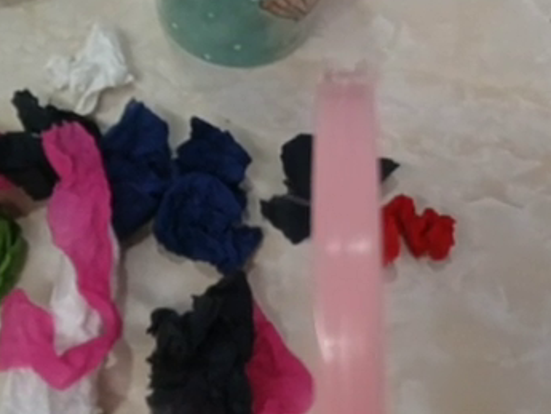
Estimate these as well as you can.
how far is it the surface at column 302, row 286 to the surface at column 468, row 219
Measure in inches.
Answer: 3.2 inches
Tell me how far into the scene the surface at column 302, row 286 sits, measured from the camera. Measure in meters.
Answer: 0.330 meters
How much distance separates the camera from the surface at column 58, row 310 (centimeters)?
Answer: 28.5 centimeters
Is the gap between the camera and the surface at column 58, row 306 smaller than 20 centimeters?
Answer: no
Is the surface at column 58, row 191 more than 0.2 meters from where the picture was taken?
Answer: yes
